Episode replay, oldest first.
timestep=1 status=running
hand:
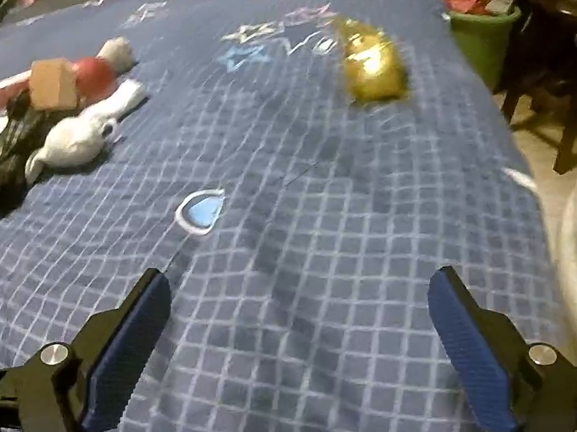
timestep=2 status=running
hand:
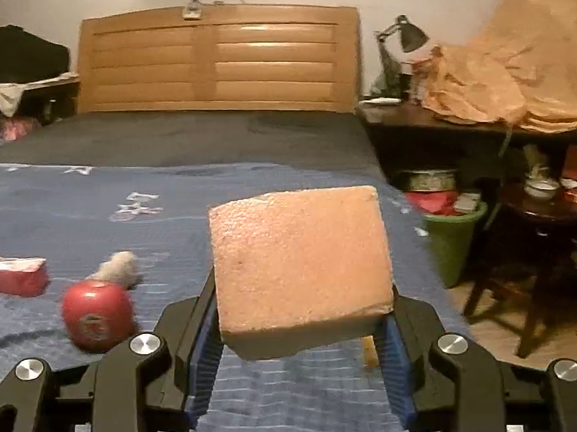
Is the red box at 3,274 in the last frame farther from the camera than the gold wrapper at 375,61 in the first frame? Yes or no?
yes
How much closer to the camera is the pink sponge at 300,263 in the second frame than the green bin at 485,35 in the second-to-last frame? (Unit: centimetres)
99.5 cm
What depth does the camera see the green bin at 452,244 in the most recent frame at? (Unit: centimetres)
about 123.8 cm
